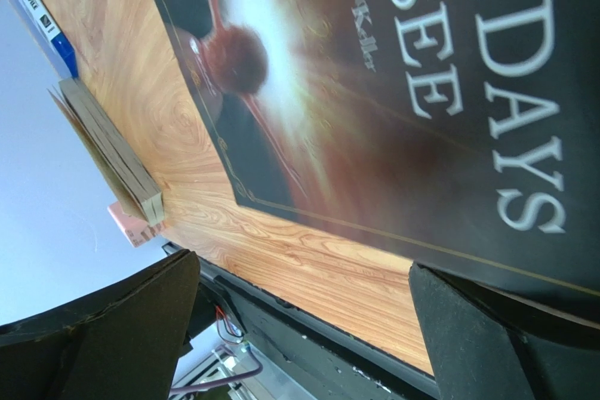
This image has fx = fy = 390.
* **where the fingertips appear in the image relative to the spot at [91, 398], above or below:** above
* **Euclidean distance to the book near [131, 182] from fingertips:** 41.7 centimeters
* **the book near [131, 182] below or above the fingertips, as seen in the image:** above
